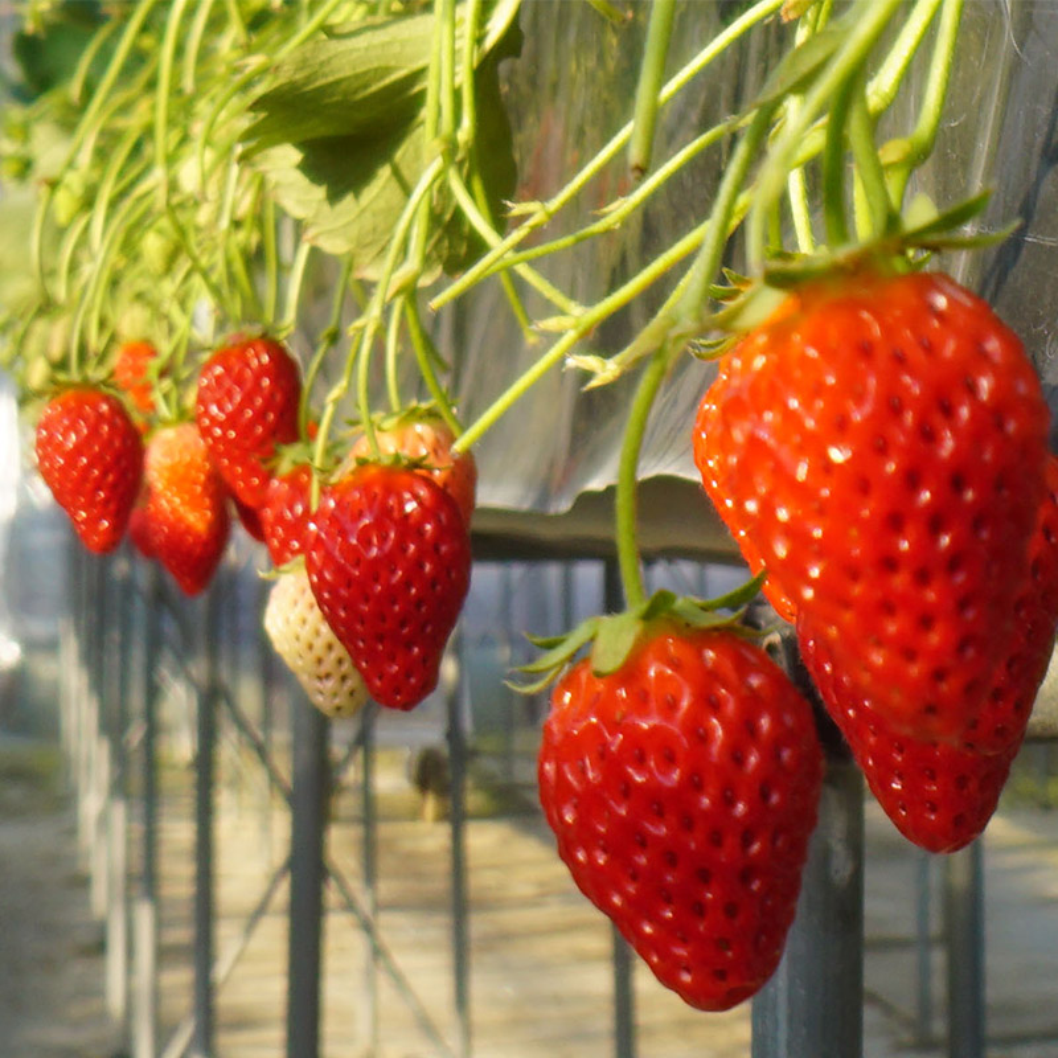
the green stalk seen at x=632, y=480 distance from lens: 30.5 cm
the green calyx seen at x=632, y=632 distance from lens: 33.5 cm
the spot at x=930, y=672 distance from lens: 28.1 cm
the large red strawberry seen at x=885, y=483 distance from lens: 28.5 cm
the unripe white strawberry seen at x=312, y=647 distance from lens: 56.5 cm
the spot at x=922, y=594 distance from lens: 28.3 cm
